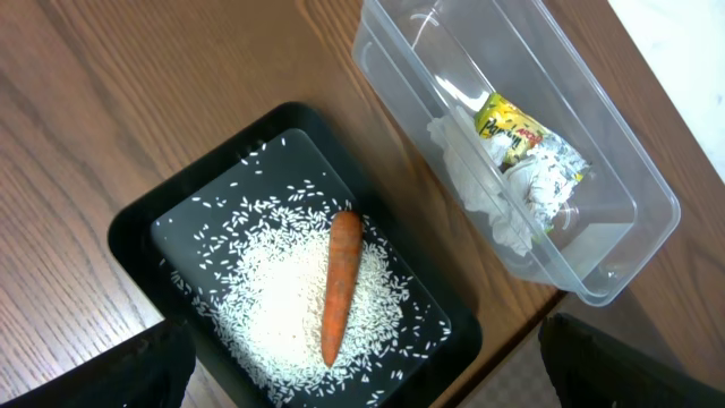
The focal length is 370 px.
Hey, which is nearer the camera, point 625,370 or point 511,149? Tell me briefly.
The nearer one is point 625,370.
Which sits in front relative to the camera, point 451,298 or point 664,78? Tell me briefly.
Point 451,298, I think.
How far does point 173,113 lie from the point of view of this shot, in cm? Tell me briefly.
Around 31.5cm.
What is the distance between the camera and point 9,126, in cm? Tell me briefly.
That's 28.6cm.
